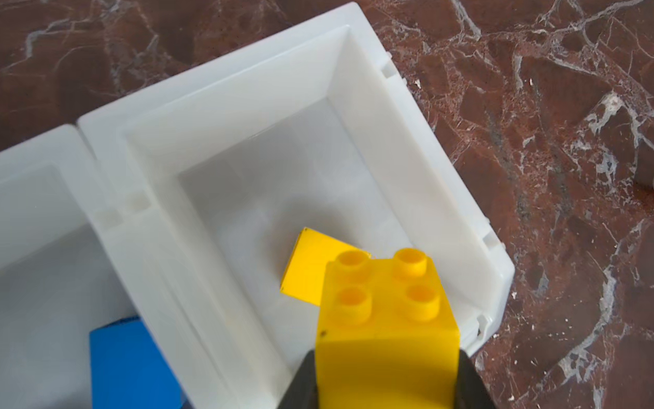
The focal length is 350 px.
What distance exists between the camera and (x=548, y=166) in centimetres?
25.0

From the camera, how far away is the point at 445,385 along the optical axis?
8.1 cm

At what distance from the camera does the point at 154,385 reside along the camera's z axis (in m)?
0.17

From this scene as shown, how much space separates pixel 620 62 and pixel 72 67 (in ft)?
1.37

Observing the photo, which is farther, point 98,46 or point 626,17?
point 626,17

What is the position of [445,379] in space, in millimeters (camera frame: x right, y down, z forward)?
(28, 37, 80)

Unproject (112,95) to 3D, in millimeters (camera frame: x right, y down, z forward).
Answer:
(-118, -59, 218)

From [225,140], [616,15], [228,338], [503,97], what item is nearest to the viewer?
[228,338]

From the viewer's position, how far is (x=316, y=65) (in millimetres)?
178

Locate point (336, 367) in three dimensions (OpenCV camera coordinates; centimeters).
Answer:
(0.3, 3.3, 8.2)

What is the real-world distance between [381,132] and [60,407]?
19.5 centimetres

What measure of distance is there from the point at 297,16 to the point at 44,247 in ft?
0.61

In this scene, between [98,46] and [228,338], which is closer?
[228,338]

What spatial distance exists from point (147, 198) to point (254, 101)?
0.214 feet

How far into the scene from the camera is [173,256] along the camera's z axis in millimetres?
137

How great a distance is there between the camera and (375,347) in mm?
79

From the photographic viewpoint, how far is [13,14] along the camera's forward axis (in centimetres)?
21.7

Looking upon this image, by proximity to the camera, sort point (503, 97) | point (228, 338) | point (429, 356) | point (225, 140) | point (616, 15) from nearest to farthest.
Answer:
1. point (429, 356)
2. point (228, 338)
3. point (225, 140)
4. point (503, 97)
5. point (616, 15)

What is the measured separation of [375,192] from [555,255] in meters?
0.15

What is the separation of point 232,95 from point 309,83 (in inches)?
1.99

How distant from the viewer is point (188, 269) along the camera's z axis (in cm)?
13.7

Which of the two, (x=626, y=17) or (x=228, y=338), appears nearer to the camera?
(x=228, y=338)

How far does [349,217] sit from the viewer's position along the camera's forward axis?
22.3 cm
